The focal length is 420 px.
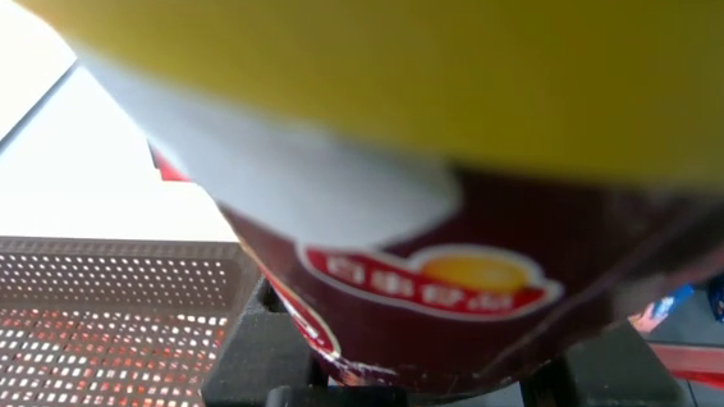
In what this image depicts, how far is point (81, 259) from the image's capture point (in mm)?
374

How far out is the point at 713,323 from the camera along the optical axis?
23.69 inches

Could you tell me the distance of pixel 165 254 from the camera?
0.359 metres

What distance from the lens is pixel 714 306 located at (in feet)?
1.978

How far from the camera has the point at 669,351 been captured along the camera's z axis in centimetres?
57.4
